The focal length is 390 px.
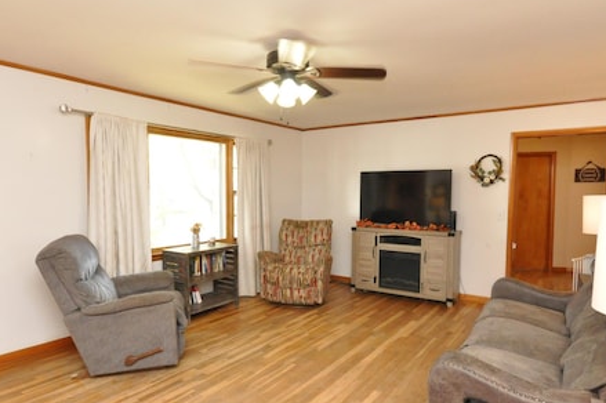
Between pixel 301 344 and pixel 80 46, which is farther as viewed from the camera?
pixel 301 344

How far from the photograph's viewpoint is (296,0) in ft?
7.11

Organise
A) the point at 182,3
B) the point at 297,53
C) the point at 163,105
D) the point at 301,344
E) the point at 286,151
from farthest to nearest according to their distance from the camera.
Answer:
the point at 286,151
the point at 163,105
the point at 301,344
the point at 297,53
the point at 182,3

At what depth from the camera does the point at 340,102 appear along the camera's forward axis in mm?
4585

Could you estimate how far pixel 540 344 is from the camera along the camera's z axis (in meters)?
2.43

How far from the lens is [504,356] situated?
2197 mm

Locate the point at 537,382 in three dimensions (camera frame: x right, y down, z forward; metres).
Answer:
(1.18, 0.91, 1.94)

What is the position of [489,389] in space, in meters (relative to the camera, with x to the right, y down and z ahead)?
(0.84, 0.86, 1.75)

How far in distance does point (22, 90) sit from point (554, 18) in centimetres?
403

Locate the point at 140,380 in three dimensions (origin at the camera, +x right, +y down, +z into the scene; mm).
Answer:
(-1232, 1356, 2963)

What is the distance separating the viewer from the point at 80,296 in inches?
116

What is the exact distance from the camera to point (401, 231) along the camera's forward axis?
17.0ft

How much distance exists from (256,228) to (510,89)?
11.4 feet

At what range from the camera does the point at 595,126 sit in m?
4.30

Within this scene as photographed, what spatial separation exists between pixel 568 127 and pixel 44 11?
5.01 meters

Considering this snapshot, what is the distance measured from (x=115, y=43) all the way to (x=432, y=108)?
11.7ft

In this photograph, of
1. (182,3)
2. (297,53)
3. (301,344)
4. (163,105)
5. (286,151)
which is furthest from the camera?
(286,151)

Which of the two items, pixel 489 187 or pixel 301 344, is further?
pixel 489 187

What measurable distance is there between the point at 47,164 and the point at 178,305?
174 centimetres

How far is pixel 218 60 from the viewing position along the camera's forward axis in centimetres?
313

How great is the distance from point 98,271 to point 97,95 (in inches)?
67.9

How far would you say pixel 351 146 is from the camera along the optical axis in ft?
20.0

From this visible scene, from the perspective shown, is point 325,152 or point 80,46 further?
point 325,152
